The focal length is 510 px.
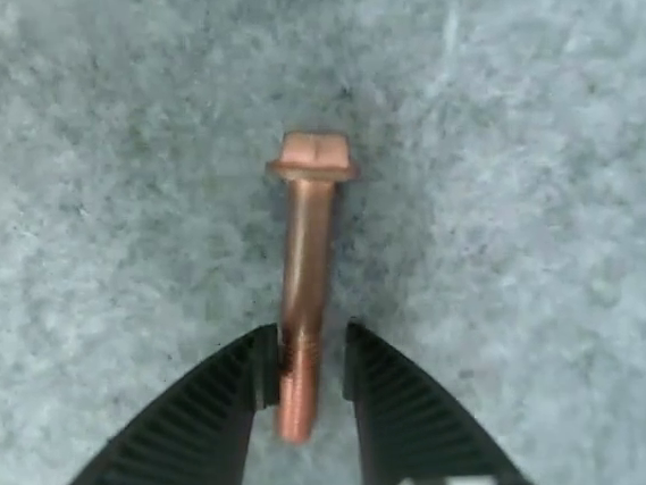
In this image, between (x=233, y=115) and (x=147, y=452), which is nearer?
(x=147, y=452)

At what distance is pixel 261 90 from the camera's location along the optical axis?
11.9 centimetres

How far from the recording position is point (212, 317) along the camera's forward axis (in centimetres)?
12.7

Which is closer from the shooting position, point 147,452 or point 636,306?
point 147,452

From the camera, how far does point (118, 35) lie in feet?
0.389

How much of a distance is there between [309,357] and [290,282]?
0.018 m

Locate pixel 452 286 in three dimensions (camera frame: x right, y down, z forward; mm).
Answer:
(31, 11, 125)

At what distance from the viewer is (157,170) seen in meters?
0.122

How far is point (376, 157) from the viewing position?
12.1 cm

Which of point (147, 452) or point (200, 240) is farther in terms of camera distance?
point (200, 240)

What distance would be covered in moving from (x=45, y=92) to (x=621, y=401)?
0.159 m

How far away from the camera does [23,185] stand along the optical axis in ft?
0.406

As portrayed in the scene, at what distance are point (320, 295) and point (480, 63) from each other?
6.3cm

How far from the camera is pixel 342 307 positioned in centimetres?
12.6

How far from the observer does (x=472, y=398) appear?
0.426 ft

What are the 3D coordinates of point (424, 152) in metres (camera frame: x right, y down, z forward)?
(0.023, -0.021, 0.120)

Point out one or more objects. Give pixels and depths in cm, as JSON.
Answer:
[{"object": "copper bolt", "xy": [309, 243], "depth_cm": 11.3}]

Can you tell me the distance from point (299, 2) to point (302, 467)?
114 mm
